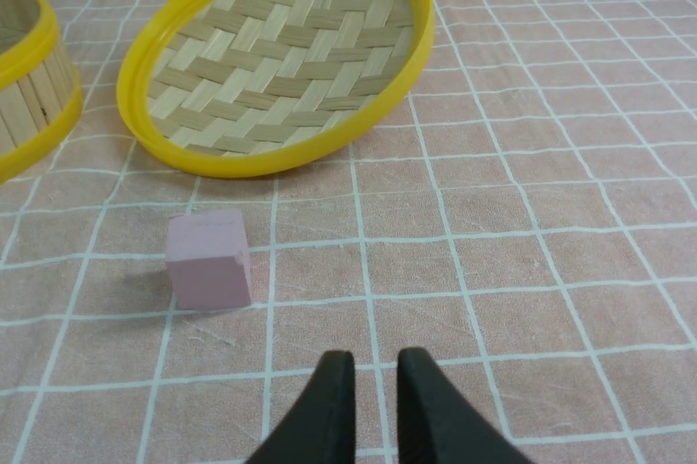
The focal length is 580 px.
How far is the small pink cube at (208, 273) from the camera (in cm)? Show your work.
Physical size ≈ 4.7 cm
Edge pixels: (203, 212), (211, 309)
Size in the image = √((211 - 203)² + (309 - 212)²) = 97 px
Distance from the camera = focal length · physical size / size in the image = 580 · 4.7 / 97 = 28.1 cm
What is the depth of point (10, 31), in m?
0.46
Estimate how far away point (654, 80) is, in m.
0.43
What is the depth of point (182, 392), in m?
0.25
